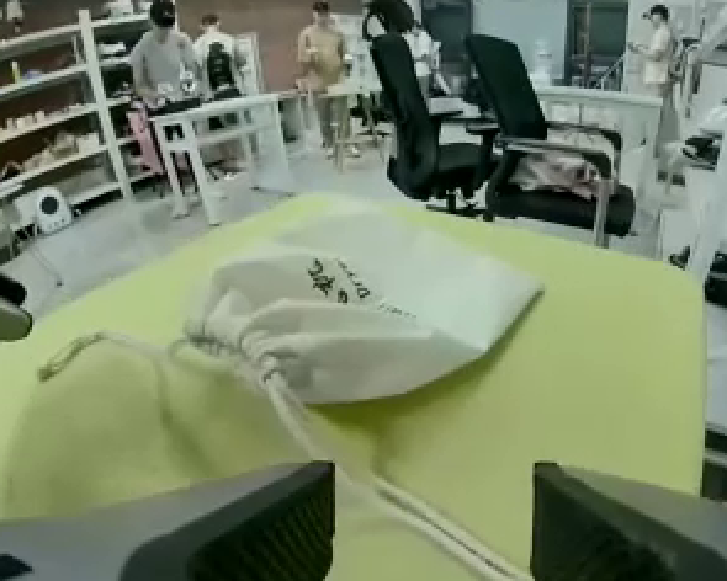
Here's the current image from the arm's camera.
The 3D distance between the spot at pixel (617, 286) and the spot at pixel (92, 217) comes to 435.1 centimeters.
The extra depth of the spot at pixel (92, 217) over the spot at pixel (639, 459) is 323.4 centimeters.
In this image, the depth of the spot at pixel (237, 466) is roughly 22.1 centimeters.
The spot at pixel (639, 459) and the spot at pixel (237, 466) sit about 24.6 centimeters from each other.
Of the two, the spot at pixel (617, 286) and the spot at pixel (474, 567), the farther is the spot at pixel (617, 286).
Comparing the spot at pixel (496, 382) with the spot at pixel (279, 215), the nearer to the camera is the spot at pixel (496, 382).
